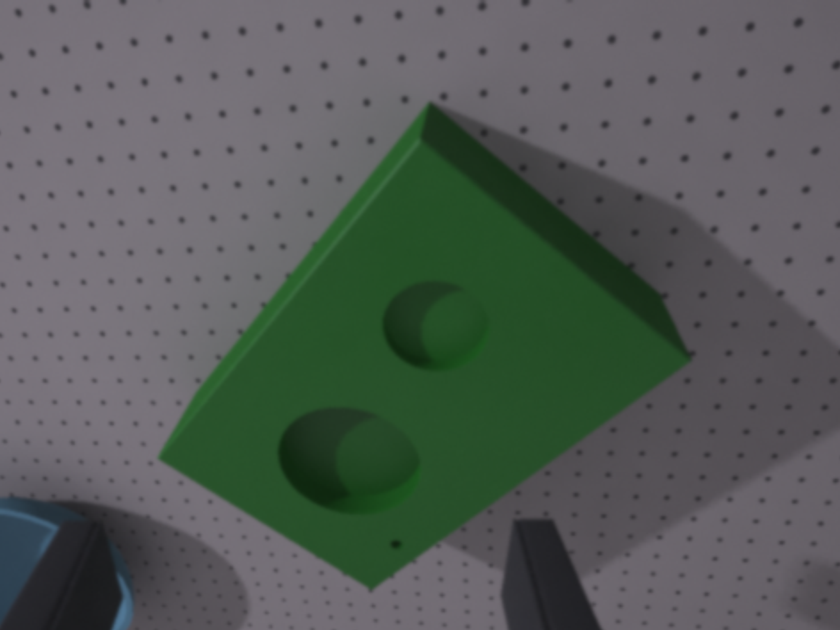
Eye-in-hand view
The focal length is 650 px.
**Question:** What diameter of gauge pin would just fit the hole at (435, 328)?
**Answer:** 27 mm

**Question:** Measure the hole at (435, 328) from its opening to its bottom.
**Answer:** 5 mm

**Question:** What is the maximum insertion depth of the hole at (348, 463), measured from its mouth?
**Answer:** 8 mm

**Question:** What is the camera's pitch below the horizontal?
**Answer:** 59°

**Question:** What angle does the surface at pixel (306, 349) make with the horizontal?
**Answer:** 0°

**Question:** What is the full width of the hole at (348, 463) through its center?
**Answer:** 43 mm

